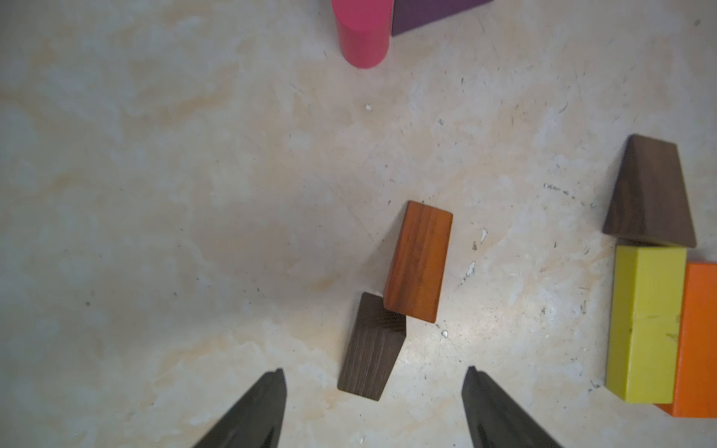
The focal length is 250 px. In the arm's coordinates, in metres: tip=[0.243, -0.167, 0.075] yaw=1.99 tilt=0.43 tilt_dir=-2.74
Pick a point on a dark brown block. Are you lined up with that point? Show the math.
Dark brown block: at (372, 349)
Where the gripper would land: (366, 328)
Error right in the image ≈ 0.003 m
Error up in the image ≈ -0.012 m
Image right, in the arm's axes = (cos(yaw), sin(yaw)) = (cos(1.99), sin(1.99)) = (-0.407, 0.913)
Image up, in the arm's axes = (-sin(yaw), cos(yaw)) = (-0.913, -0.407)
Move = error right · image right + error up · image up = 0.003 · (-0.407, 0.913) + (-0.012) · (-0.913, -0.407) = (0.010, 0.008) m
New position = tip + move = (0.243, -0.167) + (0.010, 0.008) = (0.253, -0.159) m
Distance to move = √(0.010² + 0.008²) = 0.013 m
Lined up (within 0.02 m)? 0.013 < 0.02, so yes
